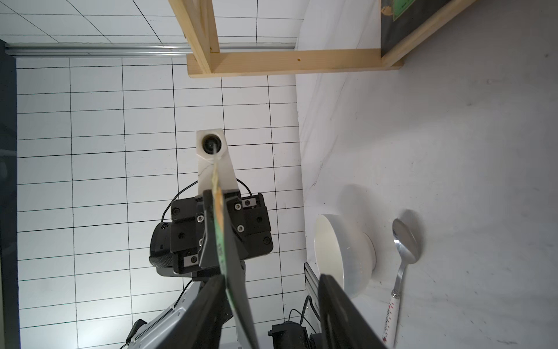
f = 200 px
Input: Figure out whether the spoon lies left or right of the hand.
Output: right
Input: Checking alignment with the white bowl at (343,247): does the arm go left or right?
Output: right
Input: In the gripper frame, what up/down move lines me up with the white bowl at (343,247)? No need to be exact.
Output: 11 centimeters down
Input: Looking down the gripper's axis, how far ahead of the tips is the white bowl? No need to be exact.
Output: 13 centimeters
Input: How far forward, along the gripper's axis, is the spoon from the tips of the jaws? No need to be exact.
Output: 10 centimeters
